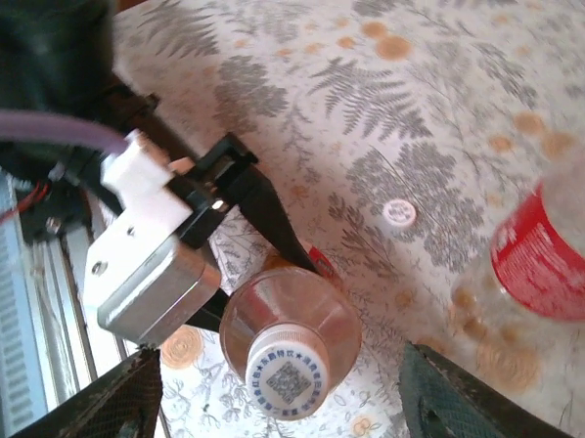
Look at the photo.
Operator: Would it be false to say the red-labelled bottle at (541, 255) is to the left of the amber-brown bottle at (292, 313) from the camera's view?
(1) yes (2) no
Robot: 1
Operator: If columns are counted from the image's left edge, is the red-labelled bottle at (541, 255)'s column number minus the amber-brown bottle at (292, 313)'s negative or positive?
(1) negative (2) positive
Robot: 2
